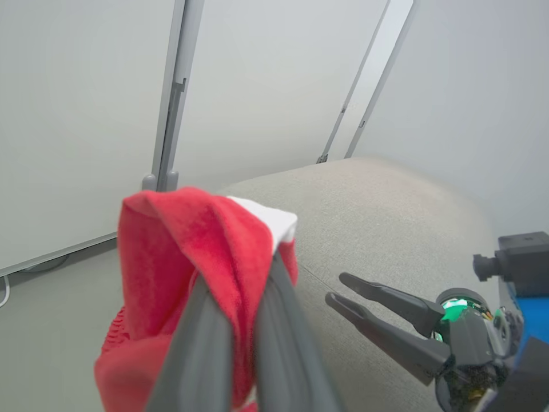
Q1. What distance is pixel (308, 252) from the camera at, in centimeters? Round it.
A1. 46 cm

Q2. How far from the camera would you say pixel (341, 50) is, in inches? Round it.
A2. 47 in

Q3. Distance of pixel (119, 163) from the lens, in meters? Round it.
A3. 0.64 m

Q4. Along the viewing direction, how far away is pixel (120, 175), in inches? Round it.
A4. 26 in

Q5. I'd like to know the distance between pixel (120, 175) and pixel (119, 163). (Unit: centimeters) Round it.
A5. 3 cm

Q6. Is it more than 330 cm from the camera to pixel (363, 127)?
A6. no

